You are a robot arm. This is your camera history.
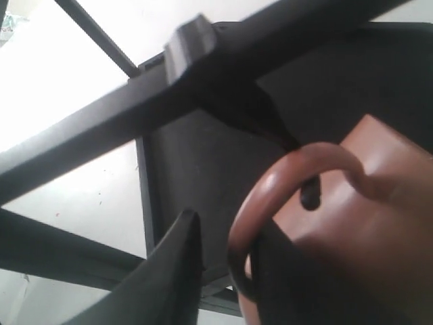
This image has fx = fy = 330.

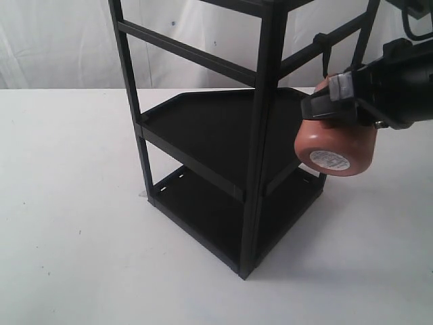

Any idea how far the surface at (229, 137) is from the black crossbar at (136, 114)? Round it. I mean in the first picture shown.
0.18 meters
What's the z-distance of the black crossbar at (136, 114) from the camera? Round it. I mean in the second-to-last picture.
0.08 meters
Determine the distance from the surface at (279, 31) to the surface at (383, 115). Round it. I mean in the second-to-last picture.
0.18 meters
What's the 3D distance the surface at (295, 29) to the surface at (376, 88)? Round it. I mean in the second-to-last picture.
0.19 meters
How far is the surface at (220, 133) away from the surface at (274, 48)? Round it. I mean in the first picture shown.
0.19 meters
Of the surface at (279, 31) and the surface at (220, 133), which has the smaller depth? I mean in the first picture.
The surface at (279, 31)
